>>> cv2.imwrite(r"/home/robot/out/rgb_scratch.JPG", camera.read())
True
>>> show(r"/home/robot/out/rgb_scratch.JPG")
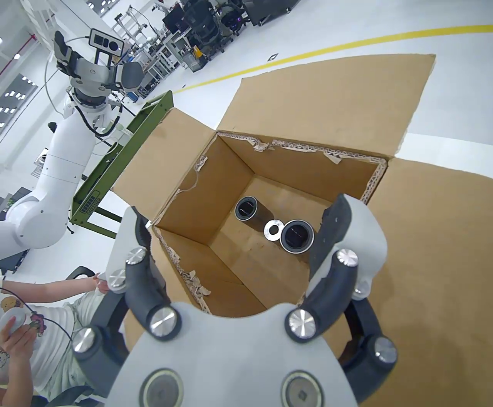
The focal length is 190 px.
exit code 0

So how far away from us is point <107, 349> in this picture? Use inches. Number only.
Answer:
2.2
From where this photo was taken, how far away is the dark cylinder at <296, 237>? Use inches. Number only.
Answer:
10.7
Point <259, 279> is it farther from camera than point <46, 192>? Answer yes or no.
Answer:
No
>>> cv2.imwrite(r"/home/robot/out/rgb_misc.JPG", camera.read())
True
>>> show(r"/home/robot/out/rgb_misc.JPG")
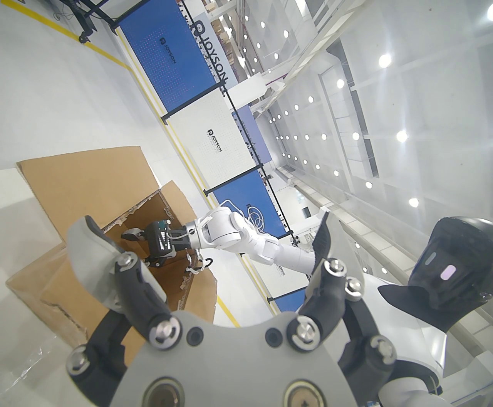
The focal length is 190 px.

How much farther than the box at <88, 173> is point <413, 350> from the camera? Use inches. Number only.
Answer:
2.0
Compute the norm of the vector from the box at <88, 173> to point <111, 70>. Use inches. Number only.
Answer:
103.3
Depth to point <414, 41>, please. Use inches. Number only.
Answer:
123.4
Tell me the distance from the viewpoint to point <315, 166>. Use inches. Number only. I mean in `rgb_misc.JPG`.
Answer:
321.1
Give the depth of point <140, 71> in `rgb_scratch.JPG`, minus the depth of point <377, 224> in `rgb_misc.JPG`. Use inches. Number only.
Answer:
-223.7
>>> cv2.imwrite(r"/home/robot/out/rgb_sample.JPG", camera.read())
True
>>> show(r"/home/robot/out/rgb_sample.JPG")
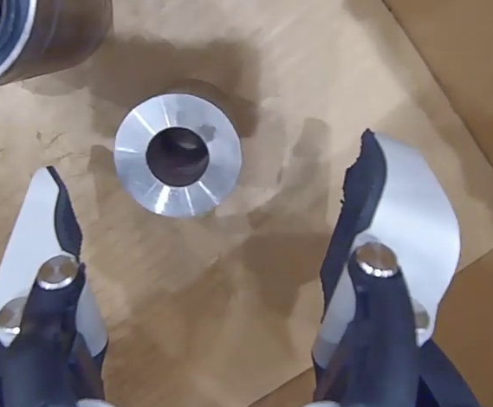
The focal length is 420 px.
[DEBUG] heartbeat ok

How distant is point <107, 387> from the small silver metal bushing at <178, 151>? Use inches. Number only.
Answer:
5.5
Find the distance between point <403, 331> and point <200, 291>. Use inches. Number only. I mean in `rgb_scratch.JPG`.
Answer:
8.0
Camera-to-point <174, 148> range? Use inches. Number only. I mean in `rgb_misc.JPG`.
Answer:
116.2
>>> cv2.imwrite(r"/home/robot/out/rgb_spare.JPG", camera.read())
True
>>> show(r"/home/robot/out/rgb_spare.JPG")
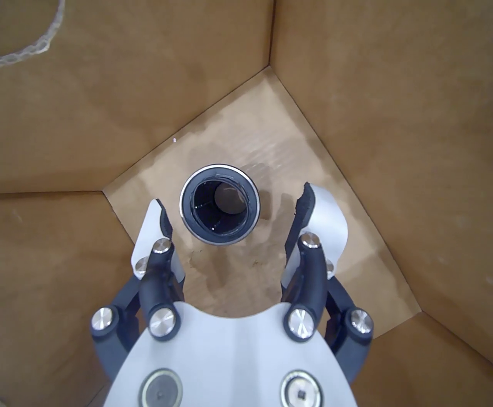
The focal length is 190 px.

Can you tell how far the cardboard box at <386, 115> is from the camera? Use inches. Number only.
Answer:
3.5
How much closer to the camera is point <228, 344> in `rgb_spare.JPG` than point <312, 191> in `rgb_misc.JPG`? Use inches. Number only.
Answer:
312.7
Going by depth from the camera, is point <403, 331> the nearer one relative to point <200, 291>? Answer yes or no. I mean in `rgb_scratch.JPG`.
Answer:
Yes
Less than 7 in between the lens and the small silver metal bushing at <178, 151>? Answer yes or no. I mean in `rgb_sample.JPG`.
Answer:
Yes
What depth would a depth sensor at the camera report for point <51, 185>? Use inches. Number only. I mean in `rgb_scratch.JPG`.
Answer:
15.6
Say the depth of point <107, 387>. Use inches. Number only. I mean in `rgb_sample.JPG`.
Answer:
8.1
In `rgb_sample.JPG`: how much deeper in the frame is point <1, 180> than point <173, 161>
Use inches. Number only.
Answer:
1.6
